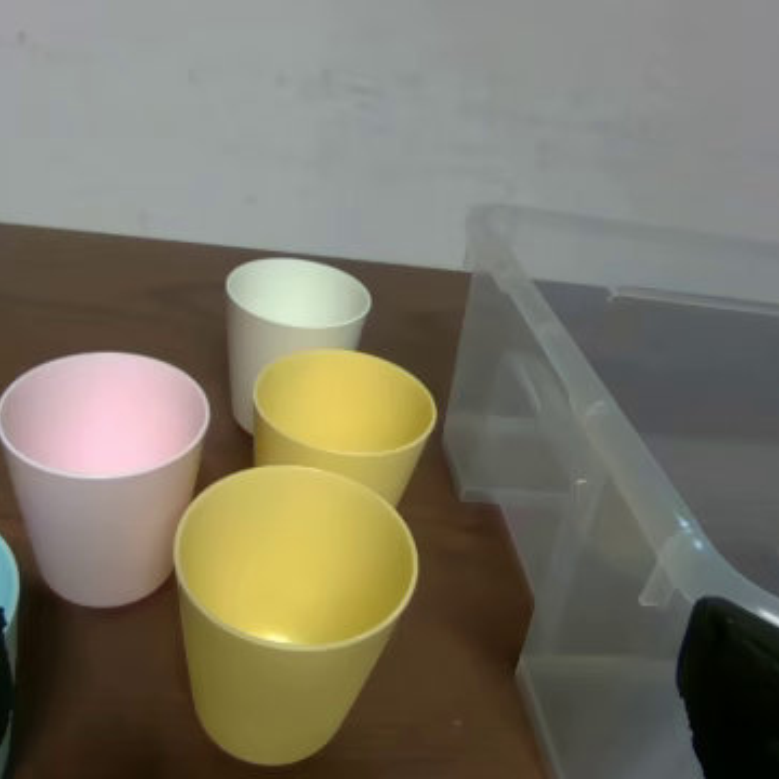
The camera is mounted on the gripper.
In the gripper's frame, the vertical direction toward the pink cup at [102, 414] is down.
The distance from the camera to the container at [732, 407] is 44.5 cm.
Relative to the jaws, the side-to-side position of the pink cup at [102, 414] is 9.6 cm left.
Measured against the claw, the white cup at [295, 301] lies left.
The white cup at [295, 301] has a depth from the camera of 39.0 cm.
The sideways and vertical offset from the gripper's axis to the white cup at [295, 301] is 2.0 cm left and 5.5 cm down.
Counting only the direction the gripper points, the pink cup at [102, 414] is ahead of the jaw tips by 18.9 cm.
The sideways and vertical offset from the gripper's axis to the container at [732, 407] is 25.5 cm right and 13.3 cm down.
